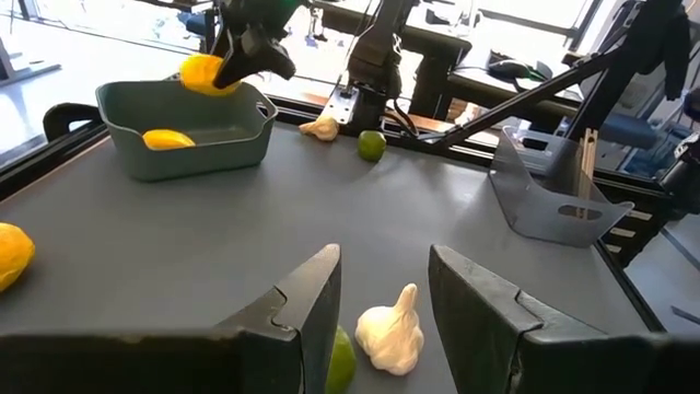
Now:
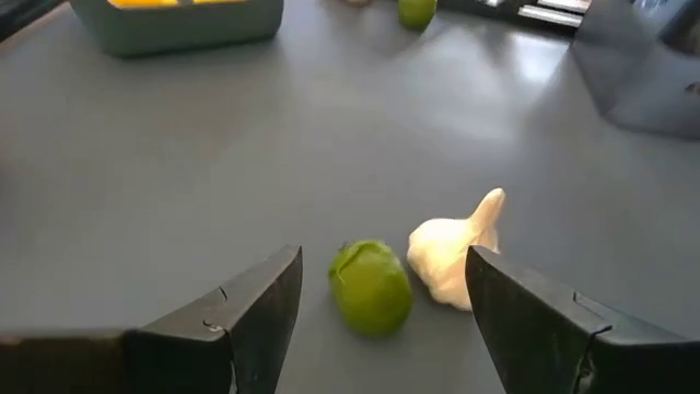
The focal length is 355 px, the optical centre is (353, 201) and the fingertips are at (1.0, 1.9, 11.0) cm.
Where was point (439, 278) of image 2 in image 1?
[376, 349]
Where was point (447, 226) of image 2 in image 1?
[383, 310]
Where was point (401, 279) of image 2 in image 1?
[348, 347]
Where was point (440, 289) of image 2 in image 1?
[377, 357]
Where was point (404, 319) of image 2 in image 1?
[350, 379]
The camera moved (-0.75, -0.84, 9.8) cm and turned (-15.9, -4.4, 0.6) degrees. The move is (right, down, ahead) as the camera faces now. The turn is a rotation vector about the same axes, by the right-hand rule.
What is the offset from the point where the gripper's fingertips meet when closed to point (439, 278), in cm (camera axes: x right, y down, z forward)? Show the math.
Match in image 1: (376, 349)
Lens distortion: small
With the camera's turn undone = (376, 349) rotated by (15.9, 4.4, -0.6) degrees = (402, 243)
Disparity in x = 402 - 439 = -37 px
Pixels from centre = 402 - 353 = 49 px
Depth = (focal length · move right - pixels from centre · move ahead) / disparity = (355 · (-0.75) - 49 · 9.8) / (-37) = (-266.25 - 480.2) / (-37) = -746.45 / (-37) = 20.2 cm
Right of the camera = (x - centre x) · depth / focal length = (439 - 353) · 20.2 / 355 = 4.9 cm
Down from the camera = (y - centre y) · depth / focal length = (278 - 201) · 20.2 / 355 = 4.4 cm
Offset = (right, down, depth) - fingertips = (4.9, 4.4, 20.2) - (1.0, 1.9, 11.0) = (3.9, 2.5, 9.2) cm
Between the fingers? no
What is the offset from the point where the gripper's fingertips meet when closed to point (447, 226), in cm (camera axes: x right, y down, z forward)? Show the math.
Match in image 1: (383, 310)
Lens distortion: small
With the camera's turn undone = (383, 310) rotated by (15.9, 4.4, -0.6) degrees = (410, 208)
Disparity in x = 410 - 447 = -37 px
Pixels from centre = 410 - 353 = 57 px
Depth = (focal length · move right - pixels from centre · move ahead) / disparity = (355 · (-0.75) - 57 · 9.8) / (-37) = (-266.25 - 558.6) / (-37) = -824.85 / (-37) = 22.3 cm
Right of the camera = (x - centre x) · depth / focal length = (447 - 353) · 22.3 / 355 = 5.9 cm
Down from the camera = (y - centre y) · depth / focal length = (226 - 201) · 22.3 / 355 = 1.6 cm
Offset = (right, down, depth) - fingertips = (5.9, 1.6, 22.3) - (1.0, 1.9, 11.0) = (4.9, -0.3, 11.3) cm
Between the fingers? no
